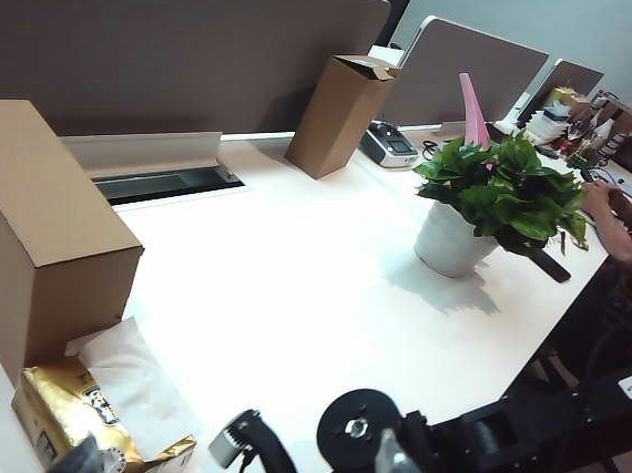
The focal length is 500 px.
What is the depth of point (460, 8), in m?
3.856
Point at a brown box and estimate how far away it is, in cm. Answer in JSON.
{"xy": [356, 83], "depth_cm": 99.0}
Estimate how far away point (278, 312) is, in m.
0.719
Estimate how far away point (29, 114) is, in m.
0.514
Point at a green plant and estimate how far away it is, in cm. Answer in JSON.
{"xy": [518, 202], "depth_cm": 85.7}
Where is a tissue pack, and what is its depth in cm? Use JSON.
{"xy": [60, 404], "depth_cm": 41.9}
